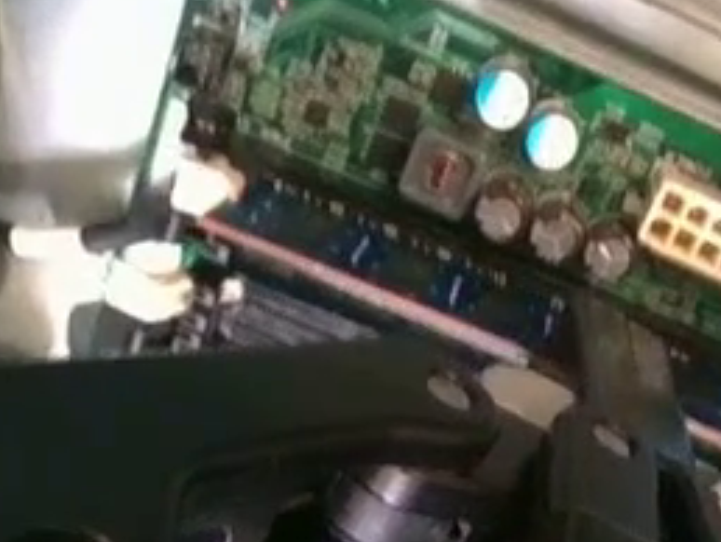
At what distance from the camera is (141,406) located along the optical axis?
0.091 m

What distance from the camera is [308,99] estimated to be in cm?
17.9

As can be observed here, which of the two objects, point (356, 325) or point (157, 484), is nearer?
point (157, 484)

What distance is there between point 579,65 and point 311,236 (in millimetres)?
48

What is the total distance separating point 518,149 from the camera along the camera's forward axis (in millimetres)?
170

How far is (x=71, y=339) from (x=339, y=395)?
117 mm

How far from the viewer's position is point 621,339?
15.0cm

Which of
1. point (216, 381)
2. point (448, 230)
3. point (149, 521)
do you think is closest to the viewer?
point (149, 521)

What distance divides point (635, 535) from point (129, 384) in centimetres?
4.7

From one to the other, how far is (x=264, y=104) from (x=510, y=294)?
1.91 inches

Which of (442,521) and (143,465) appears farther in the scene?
(442,521)

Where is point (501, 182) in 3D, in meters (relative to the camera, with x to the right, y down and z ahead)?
(0.022, -0.013, 0.170)

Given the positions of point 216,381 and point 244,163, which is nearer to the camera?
point 216,381

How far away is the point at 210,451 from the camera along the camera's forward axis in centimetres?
8.9

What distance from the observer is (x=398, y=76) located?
6.91 inches

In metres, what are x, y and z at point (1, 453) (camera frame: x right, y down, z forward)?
(-0.024, 0.013, 0.080)

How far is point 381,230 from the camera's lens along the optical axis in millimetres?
176

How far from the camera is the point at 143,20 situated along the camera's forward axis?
0.191 metres

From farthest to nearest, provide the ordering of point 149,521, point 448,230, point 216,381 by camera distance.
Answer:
point 448,230 → point 216,381 → point 149,521

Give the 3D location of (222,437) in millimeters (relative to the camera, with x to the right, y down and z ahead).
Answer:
(-11, 13, 91)

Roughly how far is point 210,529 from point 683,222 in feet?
0.309

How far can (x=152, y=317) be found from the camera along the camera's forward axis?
182 mm
